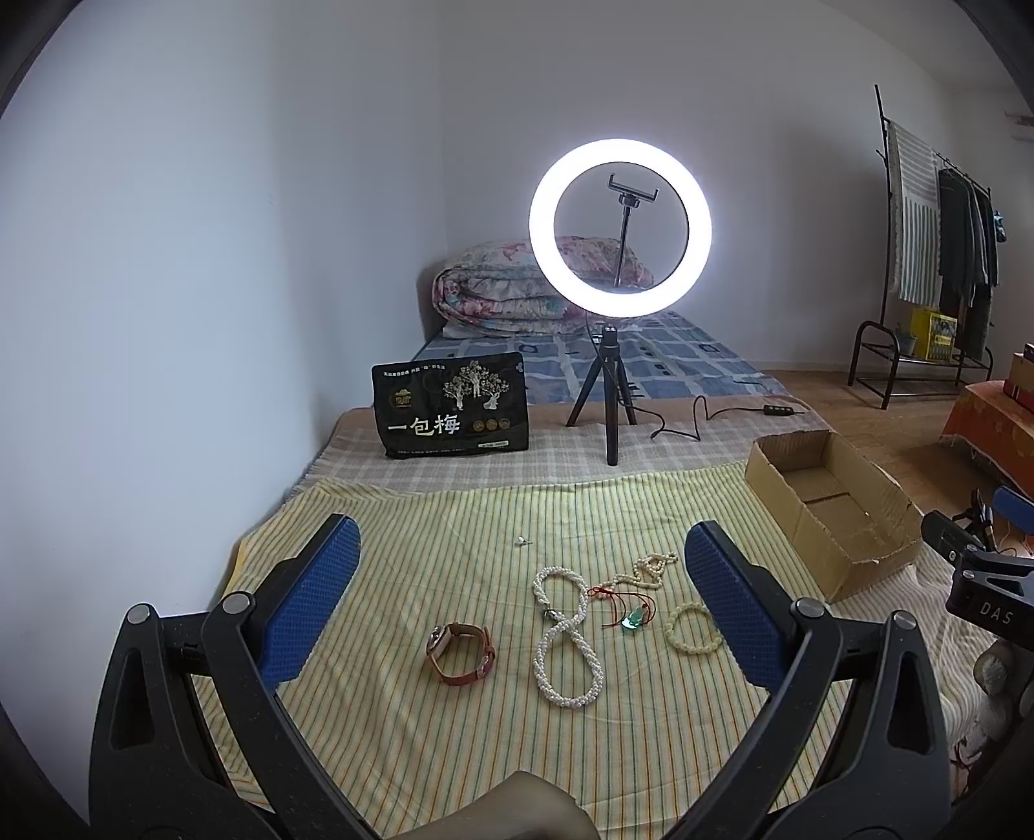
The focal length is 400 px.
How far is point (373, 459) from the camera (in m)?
0.61
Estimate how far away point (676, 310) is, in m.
1.74
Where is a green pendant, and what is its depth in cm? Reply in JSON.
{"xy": [634, 617], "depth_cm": 32.1}
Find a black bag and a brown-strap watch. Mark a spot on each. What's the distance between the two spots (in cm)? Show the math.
Black bag: at (451, 404), depth ~ 59.8 cm
Brown-strap watch: at (461, 653), depth ~ 30.0 cm
Offset across the image ~ 22.6 cm
Depth offset = 59.8 - 30.0 = 29.8 cm
Distance = sqrt(offset across the image**2 + depth offset**2) = sqrt(22.6**2 + 29.8**2) = 37.4 cm
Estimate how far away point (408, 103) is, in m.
0.98
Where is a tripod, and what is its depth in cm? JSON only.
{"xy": [614, 336], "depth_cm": 57.7}
